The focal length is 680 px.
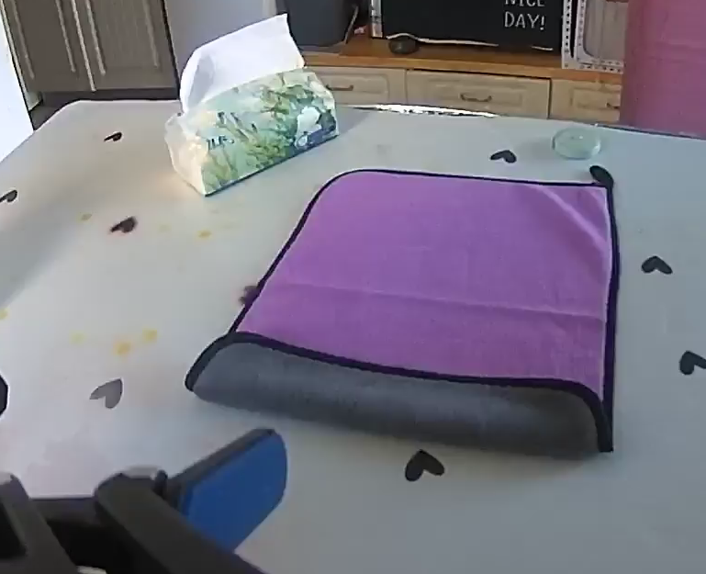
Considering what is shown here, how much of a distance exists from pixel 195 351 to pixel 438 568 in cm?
26.5

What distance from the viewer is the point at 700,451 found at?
0.401 meters

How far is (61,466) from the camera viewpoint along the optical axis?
1.524ft

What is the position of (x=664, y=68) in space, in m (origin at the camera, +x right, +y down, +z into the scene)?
(0.822, -0.598, 1.639)

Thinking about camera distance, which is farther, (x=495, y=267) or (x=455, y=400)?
(x=495, y=267)

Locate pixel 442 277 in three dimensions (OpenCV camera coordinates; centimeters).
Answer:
(7.4, -0.8, 56.4)

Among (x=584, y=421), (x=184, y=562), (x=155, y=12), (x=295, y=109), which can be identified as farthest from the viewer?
(x=155, y=12)

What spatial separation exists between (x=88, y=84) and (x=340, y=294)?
2.611m

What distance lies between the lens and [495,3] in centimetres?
203.4

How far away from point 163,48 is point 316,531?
2.461 metres

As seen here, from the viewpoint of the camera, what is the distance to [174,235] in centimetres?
66.6

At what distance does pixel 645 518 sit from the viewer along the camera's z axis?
0.372 meters

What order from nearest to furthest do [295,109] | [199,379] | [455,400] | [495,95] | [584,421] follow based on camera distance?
[584,421]
[455,400]
[199,379]
[295,109]
[495,95]

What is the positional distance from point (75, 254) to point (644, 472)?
56.1 centimetres

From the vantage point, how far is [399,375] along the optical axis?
0.484m

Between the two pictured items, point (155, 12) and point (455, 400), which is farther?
point (155, 12)

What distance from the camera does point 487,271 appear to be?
563 millimetres

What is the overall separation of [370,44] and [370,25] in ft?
0.409

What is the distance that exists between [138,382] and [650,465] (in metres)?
0.383

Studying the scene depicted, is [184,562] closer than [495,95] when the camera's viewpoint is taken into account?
Yes

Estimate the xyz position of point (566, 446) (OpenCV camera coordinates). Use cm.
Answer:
(13.4, 10.4, 41.5)

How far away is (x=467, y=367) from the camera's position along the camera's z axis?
485 mm

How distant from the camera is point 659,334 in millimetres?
486
